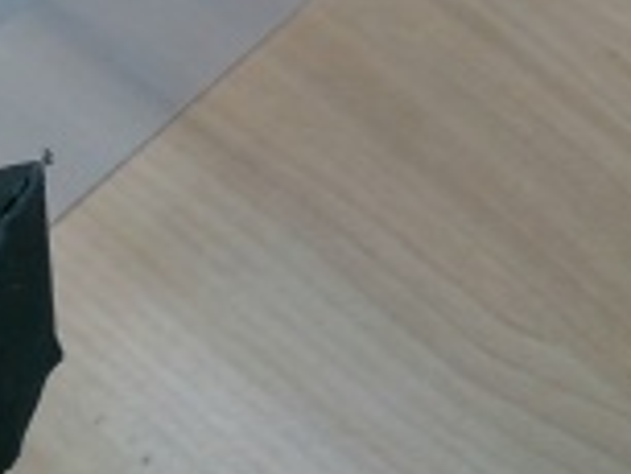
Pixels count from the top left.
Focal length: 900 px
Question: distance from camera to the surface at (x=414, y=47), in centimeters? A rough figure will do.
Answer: 27 centimeters.

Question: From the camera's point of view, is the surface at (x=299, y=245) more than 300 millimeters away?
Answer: No.

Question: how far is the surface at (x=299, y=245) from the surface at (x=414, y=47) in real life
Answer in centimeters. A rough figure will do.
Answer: 8 centimeters.

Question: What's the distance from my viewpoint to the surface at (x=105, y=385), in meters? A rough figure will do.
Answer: 0.21 meters.

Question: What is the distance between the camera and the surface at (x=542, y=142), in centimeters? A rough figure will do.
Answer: 26 centimeters.

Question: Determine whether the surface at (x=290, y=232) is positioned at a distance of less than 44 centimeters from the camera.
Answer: Yes.

